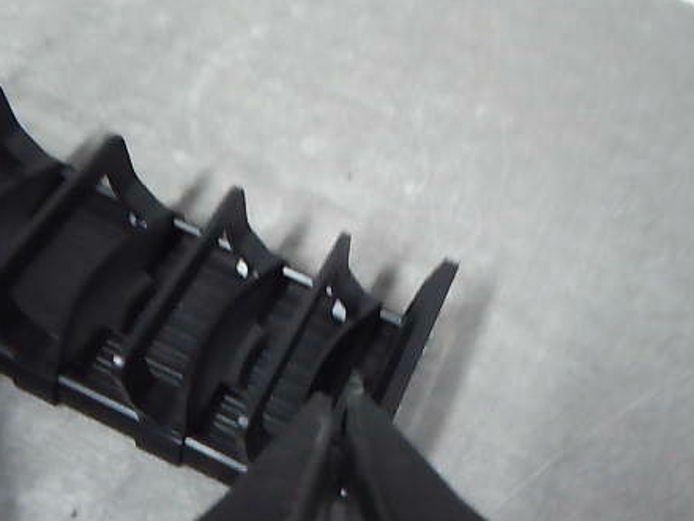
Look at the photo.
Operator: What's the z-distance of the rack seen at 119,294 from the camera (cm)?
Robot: Approximately 36.4 centimeters.
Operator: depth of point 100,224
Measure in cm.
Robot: Approximately 37.7 centimeters.
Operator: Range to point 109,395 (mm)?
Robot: Approximately 335 millimeters.
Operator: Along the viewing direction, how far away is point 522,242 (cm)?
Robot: Approximately 42.7 centimeters.
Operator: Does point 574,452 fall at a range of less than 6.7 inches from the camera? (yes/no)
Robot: No.
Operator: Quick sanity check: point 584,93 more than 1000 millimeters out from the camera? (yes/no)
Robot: No.
